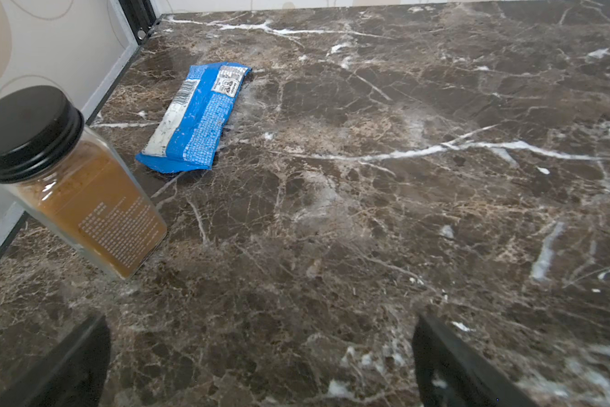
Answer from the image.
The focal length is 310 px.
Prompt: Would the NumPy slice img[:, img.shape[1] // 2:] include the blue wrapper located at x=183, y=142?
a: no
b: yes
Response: a

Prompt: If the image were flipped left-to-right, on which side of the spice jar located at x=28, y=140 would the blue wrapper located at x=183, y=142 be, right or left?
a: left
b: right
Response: a

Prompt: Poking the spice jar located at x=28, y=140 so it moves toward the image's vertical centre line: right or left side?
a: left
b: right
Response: a

